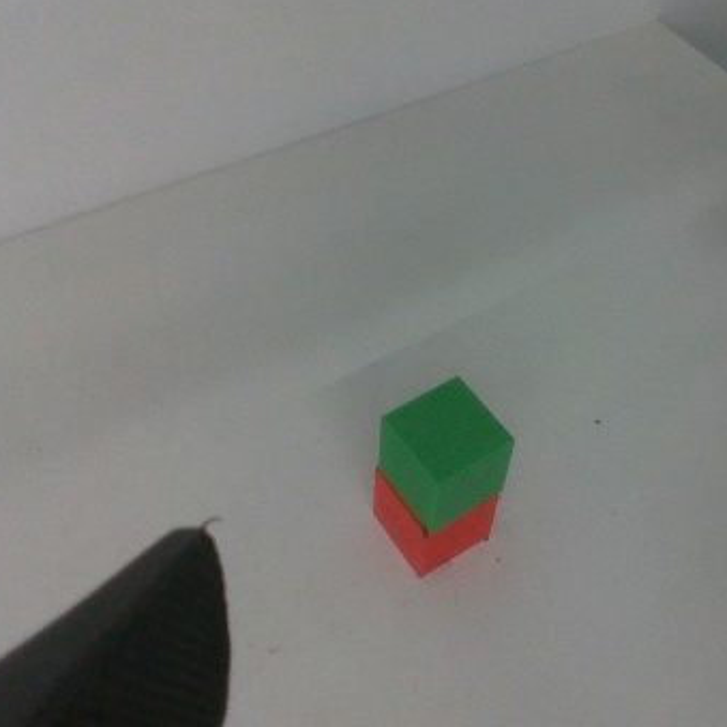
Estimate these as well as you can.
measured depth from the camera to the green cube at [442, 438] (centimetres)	49
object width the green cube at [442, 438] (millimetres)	66
